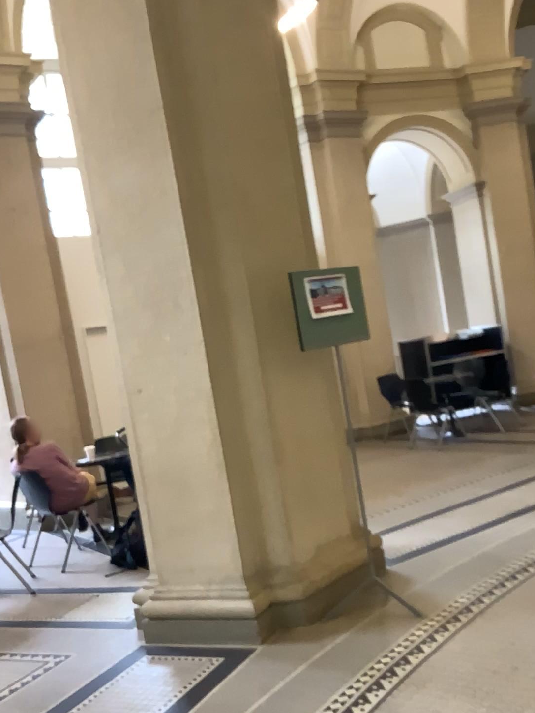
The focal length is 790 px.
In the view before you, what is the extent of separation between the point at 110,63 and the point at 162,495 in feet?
7.28

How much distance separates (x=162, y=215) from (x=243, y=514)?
1.60 metres

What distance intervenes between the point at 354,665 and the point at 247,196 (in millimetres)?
2403

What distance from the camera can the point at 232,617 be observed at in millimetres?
4003

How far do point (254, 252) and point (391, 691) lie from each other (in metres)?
2.25

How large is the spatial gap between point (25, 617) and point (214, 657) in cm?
163

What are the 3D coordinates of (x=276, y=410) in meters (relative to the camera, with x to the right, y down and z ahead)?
(0.05, 0.29, 4.25)

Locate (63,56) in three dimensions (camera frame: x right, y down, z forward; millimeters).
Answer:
(-1090, -1597, 4321)

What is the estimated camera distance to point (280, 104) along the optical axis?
14.8ft

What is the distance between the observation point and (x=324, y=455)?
173 inches

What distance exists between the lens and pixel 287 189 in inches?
177

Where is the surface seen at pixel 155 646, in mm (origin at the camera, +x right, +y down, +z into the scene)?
(-582, 1501, 4057)

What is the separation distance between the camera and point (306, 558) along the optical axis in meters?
4.26

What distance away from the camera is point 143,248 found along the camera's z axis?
4.11 meters

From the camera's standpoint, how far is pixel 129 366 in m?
4.23

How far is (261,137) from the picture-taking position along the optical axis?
436 cm

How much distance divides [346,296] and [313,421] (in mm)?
717

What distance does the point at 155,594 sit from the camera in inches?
164
